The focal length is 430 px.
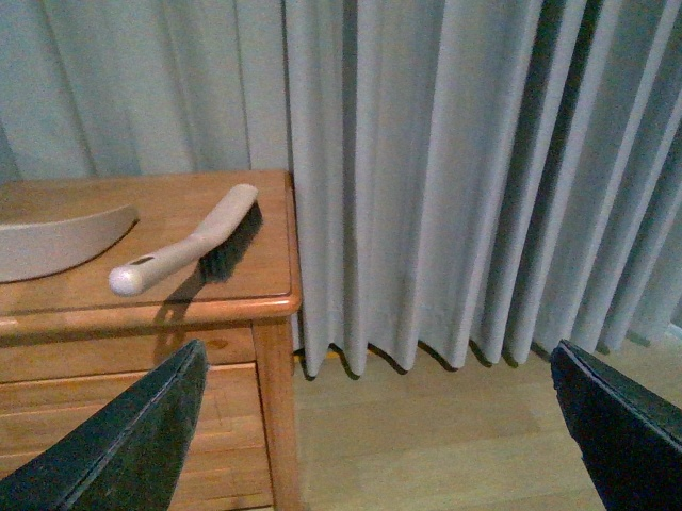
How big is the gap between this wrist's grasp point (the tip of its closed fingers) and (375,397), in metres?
0.98

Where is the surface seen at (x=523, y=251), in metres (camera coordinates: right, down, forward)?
(0.404, -0.020, 0.936)

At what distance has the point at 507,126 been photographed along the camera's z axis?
2.422ft

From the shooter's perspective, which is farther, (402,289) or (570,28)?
(402,289)

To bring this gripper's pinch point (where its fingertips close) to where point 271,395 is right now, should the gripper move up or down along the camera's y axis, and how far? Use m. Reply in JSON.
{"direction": "down", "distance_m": 0.141}

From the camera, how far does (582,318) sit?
3.488ft

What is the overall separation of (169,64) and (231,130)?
0.14 meters

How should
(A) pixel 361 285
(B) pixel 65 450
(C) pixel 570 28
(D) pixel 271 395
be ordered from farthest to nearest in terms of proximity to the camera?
(A) pixel 361 285
(C) pixel 570 28
(D) pixel 271 395
(B) pixel 65 450

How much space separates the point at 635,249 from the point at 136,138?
1084mm

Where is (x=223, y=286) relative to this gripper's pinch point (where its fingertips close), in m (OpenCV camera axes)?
(-0.133, 0.005, 0.350)

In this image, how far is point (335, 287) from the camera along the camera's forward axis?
94.8 centimetres

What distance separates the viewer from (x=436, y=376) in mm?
1075

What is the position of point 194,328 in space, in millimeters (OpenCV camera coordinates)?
(-157, 73, 453)

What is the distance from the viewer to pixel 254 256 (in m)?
0.51

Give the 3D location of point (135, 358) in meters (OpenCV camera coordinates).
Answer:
(-0.227, 0.108, 0.466)

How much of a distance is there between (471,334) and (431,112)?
58.7 cm

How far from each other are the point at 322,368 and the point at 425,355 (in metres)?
0.28

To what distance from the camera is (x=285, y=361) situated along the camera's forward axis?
0.49 m

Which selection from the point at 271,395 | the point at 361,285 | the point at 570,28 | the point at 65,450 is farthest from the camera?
the point at 361,285

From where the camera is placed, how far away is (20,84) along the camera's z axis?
2.234 ft

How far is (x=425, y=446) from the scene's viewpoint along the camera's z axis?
35.66 inches

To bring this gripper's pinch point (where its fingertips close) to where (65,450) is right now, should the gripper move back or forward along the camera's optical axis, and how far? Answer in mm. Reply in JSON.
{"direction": "back", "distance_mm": 34}

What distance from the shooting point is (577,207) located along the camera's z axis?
885 mm

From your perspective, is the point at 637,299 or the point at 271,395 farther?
the point at 637,299

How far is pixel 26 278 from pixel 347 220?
528 mm

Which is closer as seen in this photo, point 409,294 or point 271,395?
point 271,395

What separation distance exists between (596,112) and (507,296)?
41.2 centimetres
